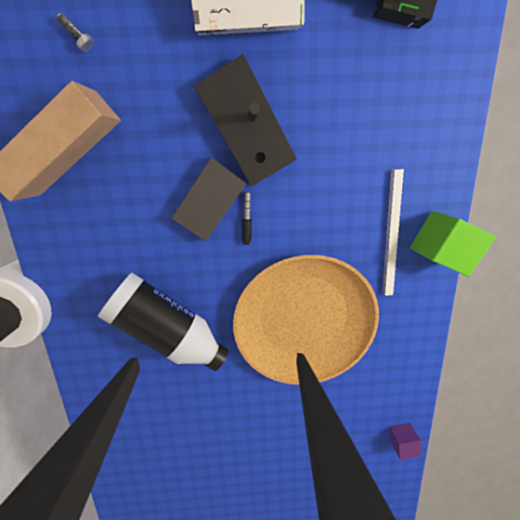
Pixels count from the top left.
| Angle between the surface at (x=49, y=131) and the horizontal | 0° |
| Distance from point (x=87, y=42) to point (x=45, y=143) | 4 inches |
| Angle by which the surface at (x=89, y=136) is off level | 90° |
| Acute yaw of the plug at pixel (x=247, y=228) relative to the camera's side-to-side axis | 88° |
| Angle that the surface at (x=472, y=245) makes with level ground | 0° |
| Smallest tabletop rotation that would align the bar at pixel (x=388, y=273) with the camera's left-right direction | 86° |
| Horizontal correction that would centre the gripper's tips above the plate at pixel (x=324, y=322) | 6 inches |
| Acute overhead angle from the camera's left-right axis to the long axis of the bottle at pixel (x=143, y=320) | 39° |
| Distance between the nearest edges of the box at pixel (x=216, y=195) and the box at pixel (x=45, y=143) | 4 inches |
